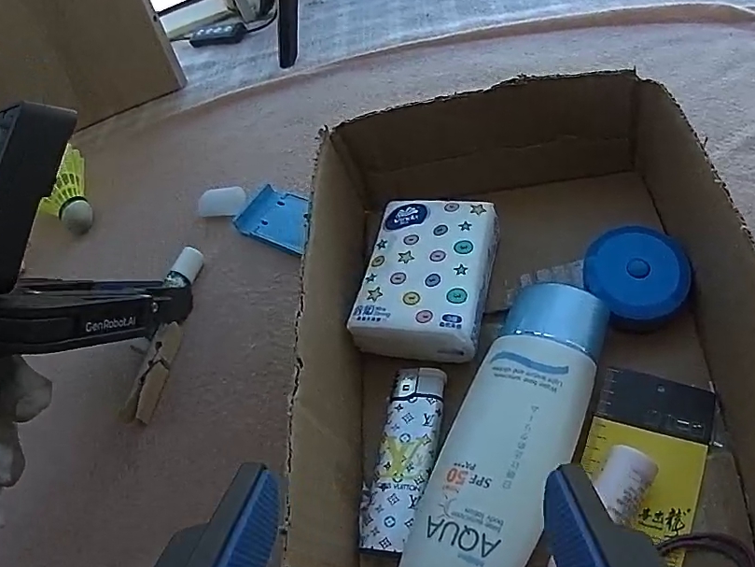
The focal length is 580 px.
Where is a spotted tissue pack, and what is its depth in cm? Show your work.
Location: (418, 304)
Edges: (367, 265), (487, 289)
Span in the image = √((487 - 367)² + (289 - 265)²) = 122 px
Actual span ≈ 5.5 cm
Distance = focal length · actual span / span in the image = 580 · 5.5 / 122 = 26.1 cm
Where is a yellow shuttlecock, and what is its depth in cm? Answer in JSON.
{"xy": [66, 203], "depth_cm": 38.0}
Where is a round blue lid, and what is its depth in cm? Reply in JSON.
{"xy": [636, 271], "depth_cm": 23.8}
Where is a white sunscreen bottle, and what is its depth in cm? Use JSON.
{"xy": [481, 511], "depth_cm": 18.8}
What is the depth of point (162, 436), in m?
0.278
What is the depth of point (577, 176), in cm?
29.4
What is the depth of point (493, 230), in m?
0.257
